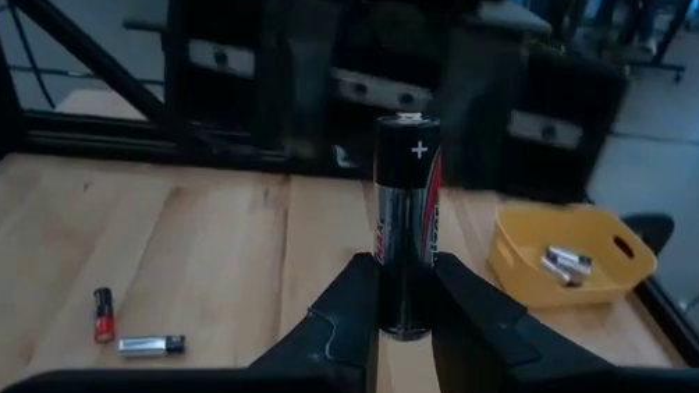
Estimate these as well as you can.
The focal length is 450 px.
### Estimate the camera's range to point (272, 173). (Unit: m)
The camera is 0.586 m from point (272, 173).

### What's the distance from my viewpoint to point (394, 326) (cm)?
It's roughly 9.6 cm from the lens.

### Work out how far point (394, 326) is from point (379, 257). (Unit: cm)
Just about 1.5 cm.

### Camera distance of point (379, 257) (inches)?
Point (379, 257) sits about 3.9 in away.

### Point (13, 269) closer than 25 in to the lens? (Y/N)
Y.

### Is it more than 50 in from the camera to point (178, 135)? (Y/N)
N.

